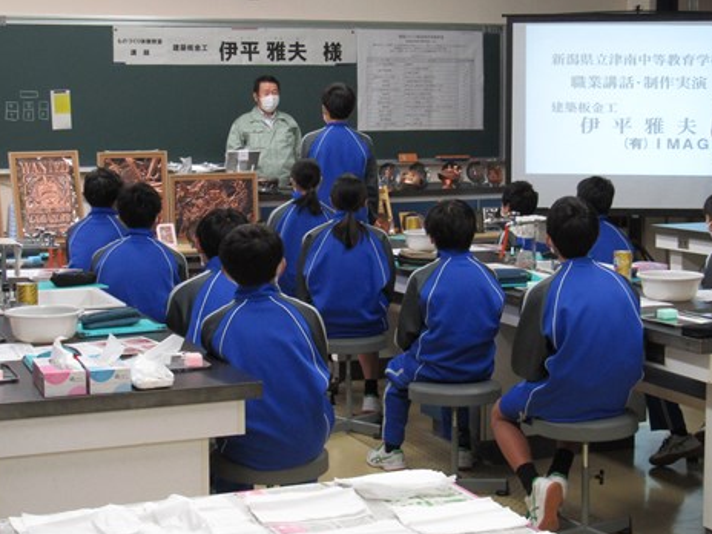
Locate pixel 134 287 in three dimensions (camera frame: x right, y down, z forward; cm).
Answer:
(-89, 8, 478)

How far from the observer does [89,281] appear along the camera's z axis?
15.6 ft

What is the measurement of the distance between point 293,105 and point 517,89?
1.79 metres

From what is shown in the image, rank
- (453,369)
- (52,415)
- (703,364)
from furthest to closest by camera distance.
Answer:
(453,369) > (703,364) > (52,415)

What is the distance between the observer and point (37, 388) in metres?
3.03

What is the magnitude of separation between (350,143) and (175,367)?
3289 mm

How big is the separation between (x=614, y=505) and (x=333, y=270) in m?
1.55

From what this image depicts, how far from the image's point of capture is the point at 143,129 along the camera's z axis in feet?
28.6

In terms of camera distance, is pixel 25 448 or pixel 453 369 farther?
pixel 453 369

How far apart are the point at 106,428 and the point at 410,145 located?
22.2ft

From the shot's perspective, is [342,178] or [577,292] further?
[342,178]

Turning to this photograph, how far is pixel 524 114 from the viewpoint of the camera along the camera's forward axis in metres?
8.33

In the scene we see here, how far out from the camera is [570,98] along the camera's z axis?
325 inches

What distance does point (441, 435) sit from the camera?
547cm

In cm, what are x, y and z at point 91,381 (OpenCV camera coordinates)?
(-66, 29, 298)

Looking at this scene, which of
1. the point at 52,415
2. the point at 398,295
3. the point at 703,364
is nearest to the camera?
the point at 52,415

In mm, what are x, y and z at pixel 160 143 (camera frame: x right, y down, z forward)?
(-1441, -910, 8762)

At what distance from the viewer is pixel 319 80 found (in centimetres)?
920

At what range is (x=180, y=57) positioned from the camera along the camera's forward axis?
8731mm

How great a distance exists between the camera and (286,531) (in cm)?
213

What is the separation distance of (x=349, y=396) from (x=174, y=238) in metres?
1.16

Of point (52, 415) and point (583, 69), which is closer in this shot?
point (52, 415)

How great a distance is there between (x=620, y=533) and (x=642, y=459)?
0.94 m
